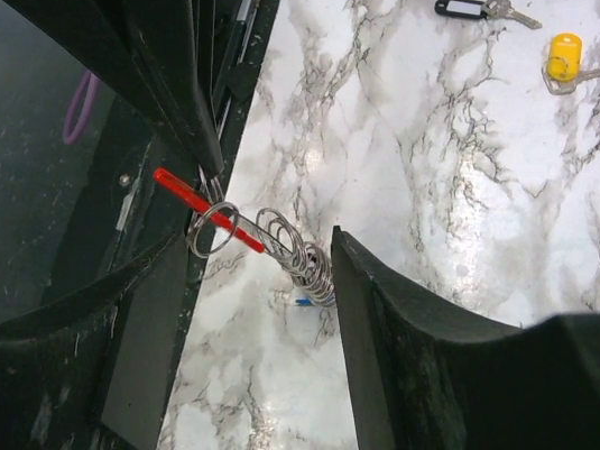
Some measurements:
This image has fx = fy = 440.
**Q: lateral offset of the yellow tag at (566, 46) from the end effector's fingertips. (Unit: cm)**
25.0 cm to the right.

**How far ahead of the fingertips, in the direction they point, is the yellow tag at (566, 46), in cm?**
23.7 cm.

